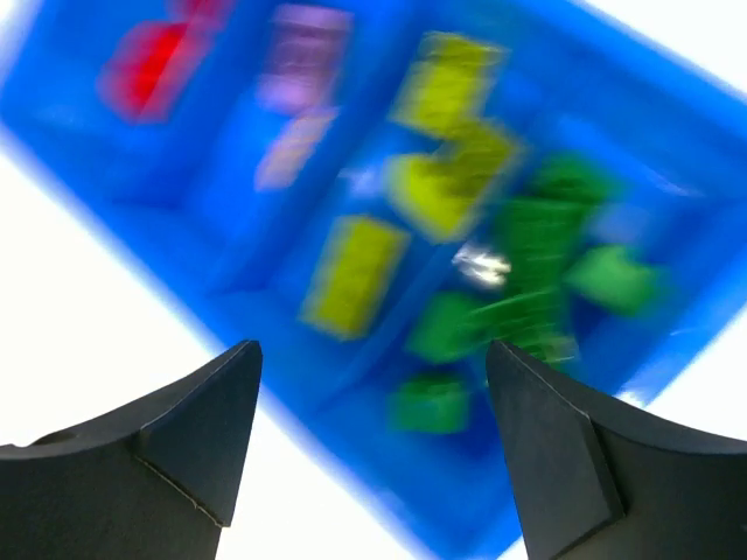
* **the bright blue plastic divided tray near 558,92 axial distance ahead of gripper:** 12.3 centimeters
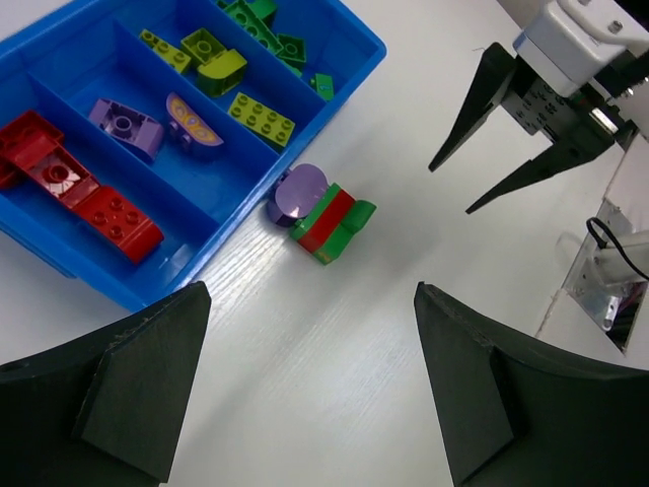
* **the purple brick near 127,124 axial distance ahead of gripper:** 22.0 centimeters
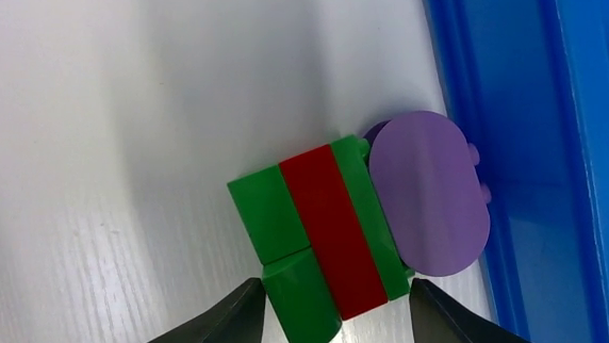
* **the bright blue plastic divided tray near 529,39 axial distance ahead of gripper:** 3.3 centimeters
